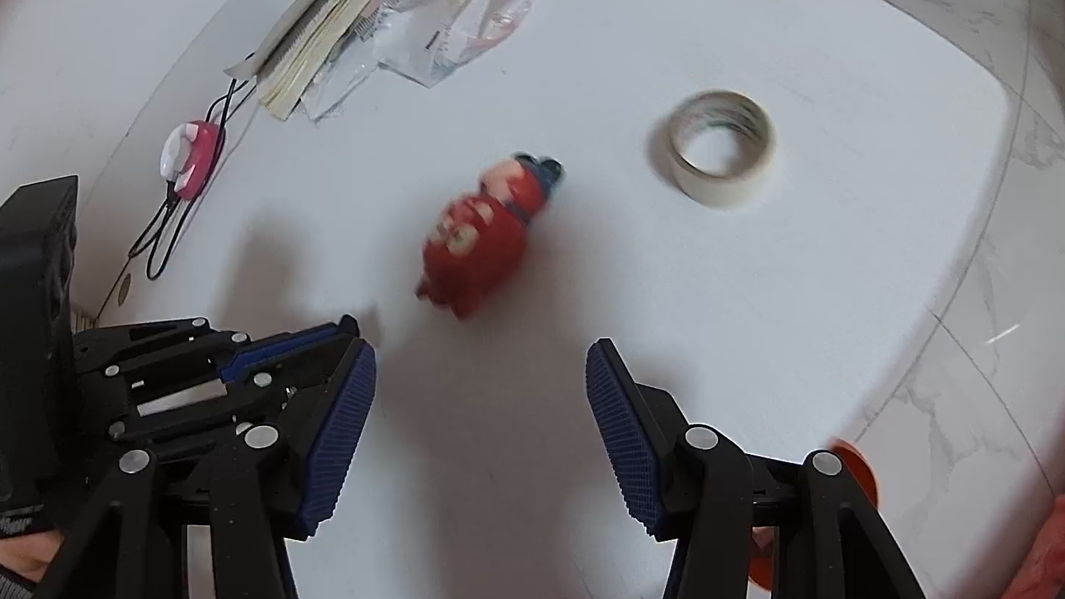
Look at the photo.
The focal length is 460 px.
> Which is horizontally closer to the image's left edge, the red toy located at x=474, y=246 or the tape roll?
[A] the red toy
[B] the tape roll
A
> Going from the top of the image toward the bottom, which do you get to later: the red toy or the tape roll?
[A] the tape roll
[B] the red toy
B
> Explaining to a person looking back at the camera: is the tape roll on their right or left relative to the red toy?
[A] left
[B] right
A
